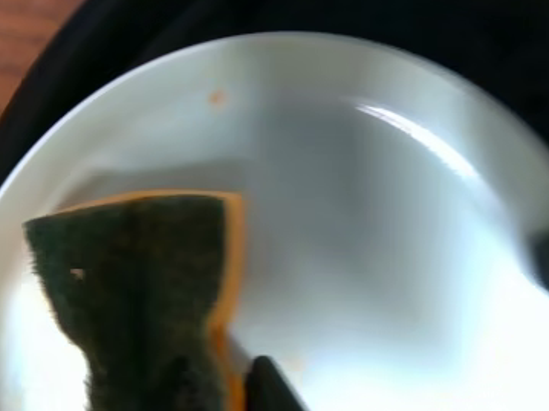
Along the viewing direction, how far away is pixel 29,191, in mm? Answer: 129 mm
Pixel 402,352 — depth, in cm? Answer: 15.7 cm
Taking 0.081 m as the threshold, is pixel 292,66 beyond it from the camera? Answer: Yes
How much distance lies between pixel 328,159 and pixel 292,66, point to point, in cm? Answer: 3.1 cm
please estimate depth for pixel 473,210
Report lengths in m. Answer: 0.162 m
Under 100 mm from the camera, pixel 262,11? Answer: No
